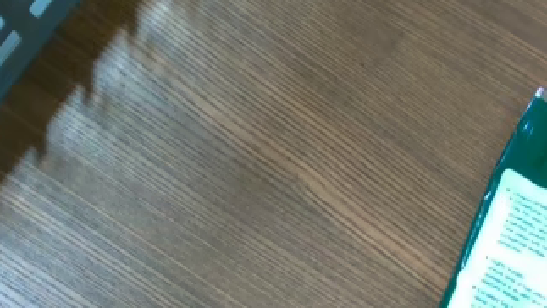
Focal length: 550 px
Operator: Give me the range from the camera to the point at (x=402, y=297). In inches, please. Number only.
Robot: 10.5
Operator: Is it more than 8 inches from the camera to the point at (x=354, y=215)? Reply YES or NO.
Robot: YES.
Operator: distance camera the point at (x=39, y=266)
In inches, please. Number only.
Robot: 10.3
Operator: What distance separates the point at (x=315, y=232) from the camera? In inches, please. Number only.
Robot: 10.6
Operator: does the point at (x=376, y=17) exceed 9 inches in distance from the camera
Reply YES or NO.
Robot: YES.
